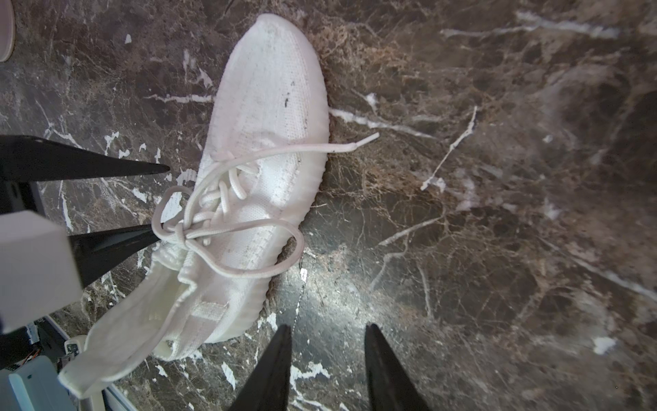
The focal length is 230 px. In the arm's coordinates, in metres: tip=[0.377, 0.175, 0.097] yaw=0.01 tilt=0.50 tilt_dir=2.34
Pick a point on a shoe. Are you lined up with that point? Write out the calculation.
Shoe: at (197, 300)
Spot straight below the gripper: (366, 264)
Gap right in the image ≈ -0.106 m
Gap up in the image ≈ -0.018 m
Image right, in the arm's axes = (cos(yaw), sin(yaw)) = (cos(0.01), sin(0.01)) = (1.000, 0.010)
Image up, in the arm's axes = (-sin(yaw), cos(yaw)) = (-0.010, 1.000)
Move = gap right × image right + gap up × image up = -0.106 × (1.000, 0.010) + (-0.018) × (-0.010, 1.000) = (-0.106, -0.019) m
Goal = tip + move = (0.377, 0.175) + (-0.106, -0.019) = (0.271, 0.156) m
Distance to move = √((-0.106)² + (-0.019)²) = 0.108 m
Lined up (within 0.02 m)? 0.108 ≥ 0.02, so no
